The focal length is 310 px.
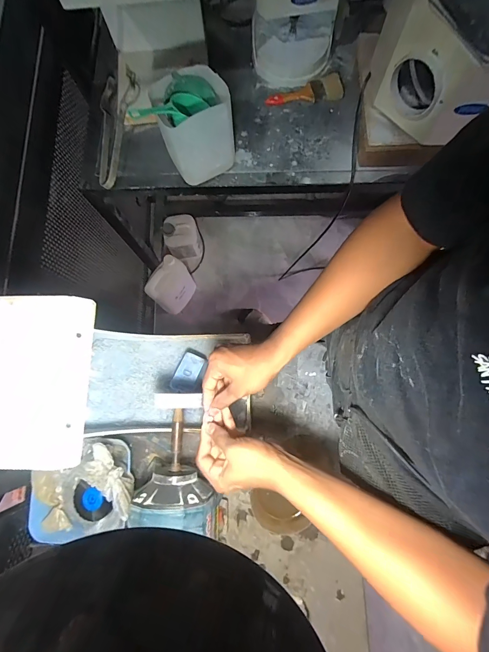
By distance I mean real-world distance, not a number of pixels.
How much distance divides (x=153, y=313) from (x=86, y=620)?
1.267m

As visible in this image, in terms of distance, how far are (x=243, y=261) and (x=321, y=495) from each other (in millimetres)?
1240

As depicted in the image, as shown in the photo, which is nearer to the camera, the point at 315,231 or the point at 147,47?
the point at 147,47

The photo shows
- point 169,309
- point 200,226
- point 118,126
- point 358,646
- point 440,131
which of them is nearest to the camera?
point 358,646

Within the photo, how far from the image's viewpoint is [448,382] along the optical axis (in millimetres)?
288

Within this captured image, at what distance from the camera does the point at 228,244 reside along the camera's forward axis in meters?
1.516

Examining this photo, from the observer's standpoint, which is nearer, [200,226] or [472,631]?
[472,631]

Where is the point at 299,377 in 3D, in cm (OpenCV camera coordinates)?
(11.7, 10.9, 66.4)

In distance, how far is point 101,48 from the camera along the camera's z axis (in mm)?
794

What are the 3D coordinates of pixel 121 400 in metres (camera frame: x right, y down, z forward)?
(-0.250, 0.151, 0.644)

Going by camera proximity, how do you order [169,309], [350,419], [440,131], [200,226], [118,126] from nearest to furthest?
1. [350,419]
2. [440,131]
3. [118,126]
4. [169,309]
5. [200,226]

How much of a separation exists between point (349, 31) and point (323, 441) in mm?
1042

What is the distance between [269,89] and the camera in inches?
31.59

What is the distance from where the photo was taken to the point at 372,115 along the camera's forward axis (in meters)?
0.693

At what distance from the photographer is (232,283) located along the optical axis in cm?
144.3

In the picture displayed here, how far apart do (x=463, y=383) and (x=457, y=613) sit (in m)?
0.216

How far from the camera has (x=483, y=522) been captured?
9.30 inches

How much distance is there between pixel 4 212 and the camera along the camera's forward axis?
817 mm

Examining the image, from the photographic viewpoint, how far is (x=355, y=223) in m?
1.470

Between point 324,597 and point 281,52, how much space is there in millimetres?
1207

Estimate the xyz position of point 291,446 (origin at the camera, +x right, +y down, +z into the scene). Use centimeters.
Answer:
(9.4, 24.2, 63.7)

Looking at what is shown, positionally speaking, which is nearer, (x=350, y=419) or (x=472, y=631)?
(x=472, y=631)

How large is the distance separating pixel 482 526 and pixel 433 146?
741mm
